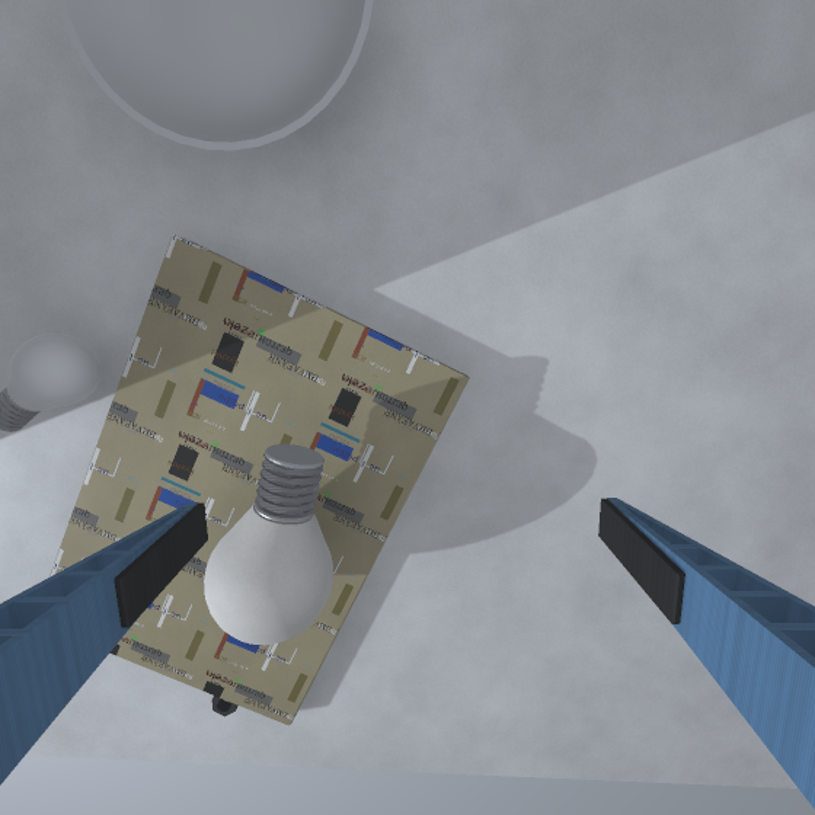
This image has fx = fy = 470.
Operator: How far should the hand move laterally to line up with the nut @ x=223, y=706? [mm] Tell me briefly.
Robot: 103 mm to the left, more or less.
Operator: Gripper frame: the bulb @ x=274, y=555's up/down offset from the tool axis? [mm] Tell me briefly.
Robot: Roughly 39 mm down.
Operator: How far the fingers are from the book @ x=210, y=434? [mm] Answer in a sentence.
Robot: It measures 135 mm.
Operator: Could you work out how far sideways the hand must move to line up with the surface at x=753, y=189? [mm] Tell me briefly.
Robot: Probably 155 mm to the right.
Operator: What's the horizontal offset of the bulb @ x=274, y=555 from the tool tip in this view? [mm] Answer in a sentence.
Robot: It's 52 mm to the left.
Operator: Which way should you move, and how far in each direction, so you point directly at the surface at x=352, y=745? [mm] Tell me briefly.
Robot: Roughly 31 mm to the left and 191 mm down.
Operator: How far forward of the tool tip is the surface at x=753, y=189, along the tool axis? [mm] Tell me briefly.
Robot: Close to 106 mm.
